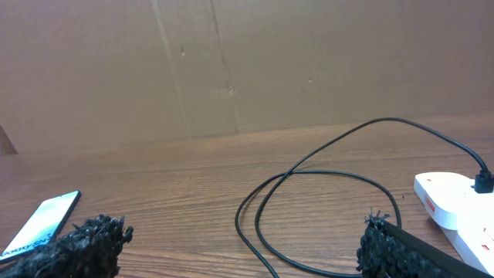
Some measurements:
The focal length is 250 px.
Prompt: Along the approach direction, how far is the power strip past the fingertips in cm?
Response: Around 13.3 cm.

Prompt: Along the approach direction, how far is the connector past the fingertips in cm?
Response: Around 14.0 cm.

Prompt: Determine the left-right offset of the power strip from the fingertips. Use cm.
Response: 22.0 cm right.

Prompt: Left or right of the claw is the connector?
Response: Right.

